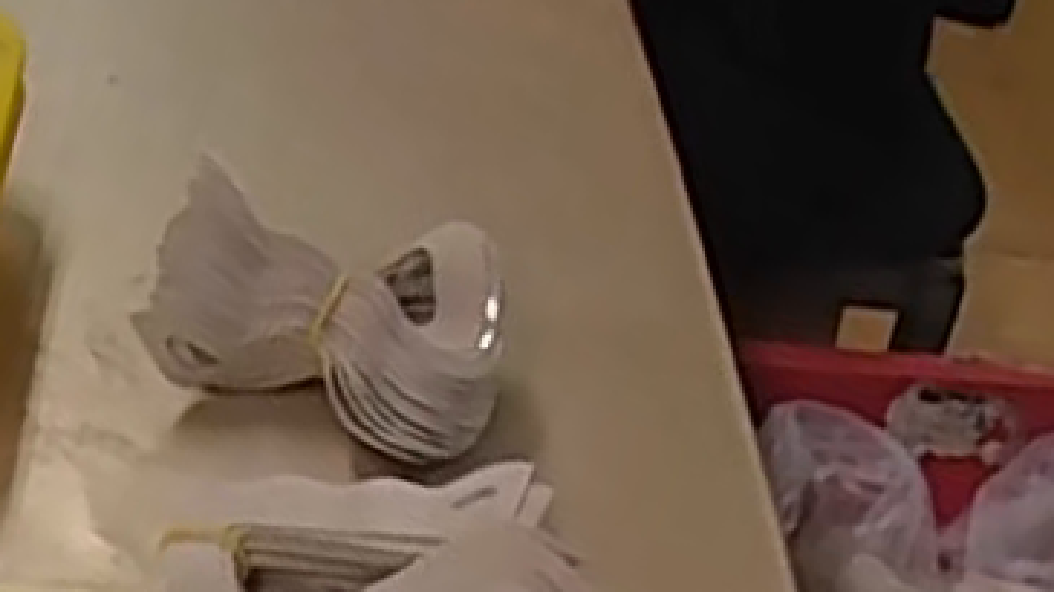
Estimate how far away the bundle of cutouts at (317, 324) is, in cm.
61.1
